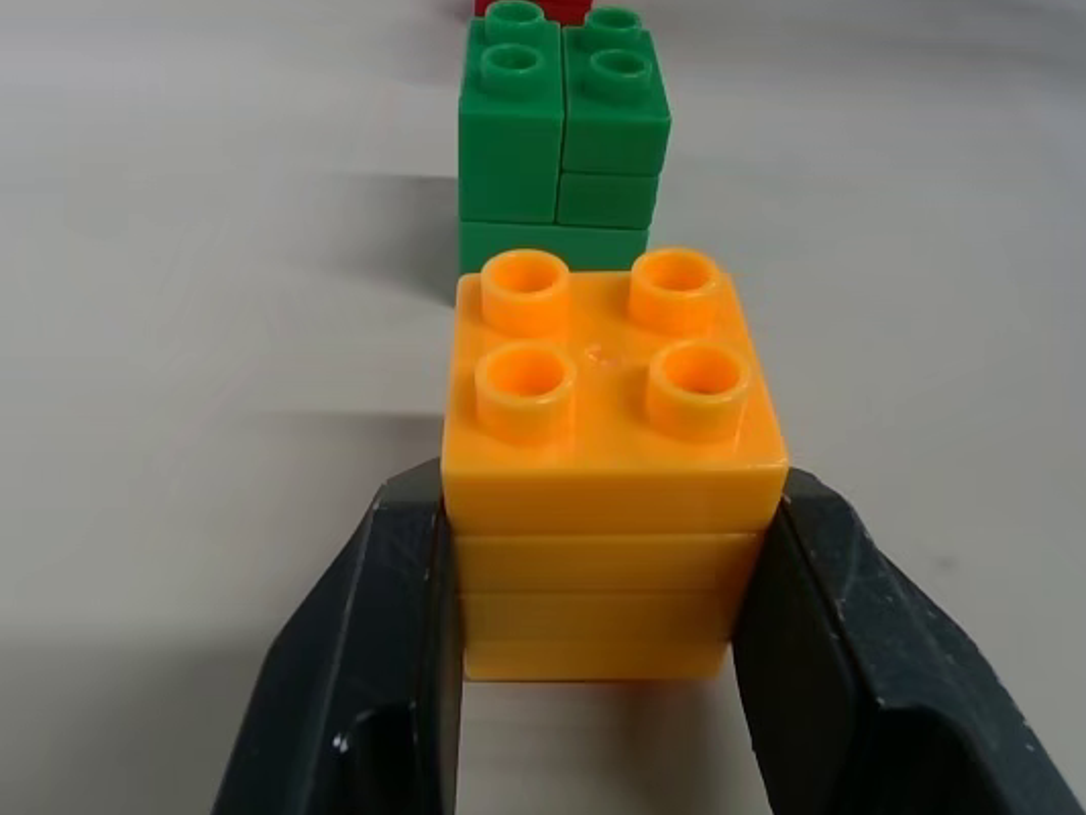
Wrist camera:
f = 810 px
**Tell me how far into the scene the green cube at pixel (512,88) sits, measured from the camera. Tell me briefly.**
About 12 cm.

